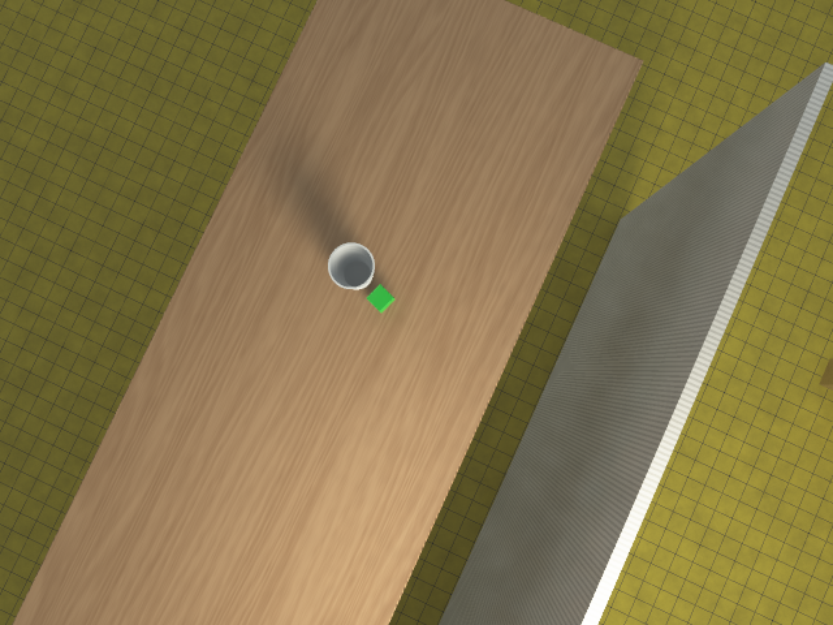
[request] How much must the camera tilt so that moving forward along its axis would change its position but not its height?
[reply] 86 deg
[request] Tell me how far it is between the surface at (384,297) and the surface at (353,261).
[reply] 8.8 cm
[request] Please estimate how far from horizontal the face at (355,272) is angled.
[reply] 0 deg
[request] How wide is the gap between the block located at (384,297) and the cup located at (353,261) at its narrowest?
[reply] 1.4 cm
